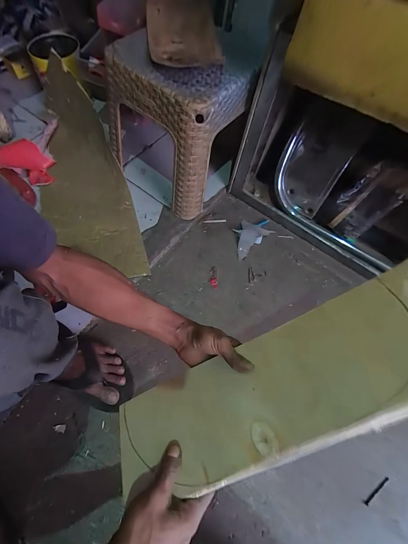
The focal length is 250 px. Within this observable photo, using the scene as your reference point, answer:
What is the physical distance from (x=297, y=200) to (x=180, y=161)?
397 millimetres

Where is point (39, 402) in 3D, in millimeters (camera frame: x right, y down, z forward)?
(-356, 281, 489)

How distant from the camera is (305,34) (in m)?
0.468

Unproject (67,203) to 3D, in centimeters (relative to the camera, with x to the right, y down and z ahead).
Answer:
(-40.2, -19.4, 71.0)

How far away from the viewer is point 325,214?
2.443ft

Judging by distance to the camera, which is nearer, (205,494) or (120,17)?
(205,494)

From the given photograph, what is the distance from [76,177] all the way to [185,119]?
1.411ft

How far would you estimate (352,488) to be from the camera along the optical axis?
1.663ft

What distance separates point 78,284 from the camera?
361mm

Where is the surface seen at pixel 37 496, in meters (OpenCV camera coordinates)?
(-0.313, 0.419, 0.412)

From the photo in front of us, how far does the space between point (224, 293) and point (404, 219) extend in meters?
0.481

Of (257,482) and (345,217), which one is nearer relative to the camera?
(257,482)

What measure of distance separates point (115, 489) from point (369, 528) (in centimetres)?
49.1

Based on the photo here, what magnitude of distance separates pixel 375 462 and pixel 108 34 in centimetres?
115.8

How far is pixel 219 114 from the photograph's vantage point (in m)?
0.557

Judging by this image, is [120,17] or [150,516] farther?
[120,17]

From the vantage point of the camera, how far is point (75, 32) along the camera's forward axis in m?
0.731

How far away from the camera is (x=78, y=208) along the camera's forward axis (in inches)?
27.88

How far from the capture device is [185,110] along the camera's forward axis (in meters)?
0.507

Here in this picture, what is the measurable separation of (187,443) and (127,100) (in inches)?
26.39

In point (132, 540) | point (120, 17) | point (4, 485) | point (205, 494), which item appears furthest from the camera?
point (120, 17)

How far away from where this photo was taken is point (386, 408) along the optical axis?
287mm

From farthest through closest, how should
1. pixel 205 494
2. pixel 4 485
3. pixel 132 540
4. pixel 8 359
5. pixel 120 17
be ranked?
pixel 120 17, pixel 4 485, pixel 205 494, pixel 132 540, pixel 8 359
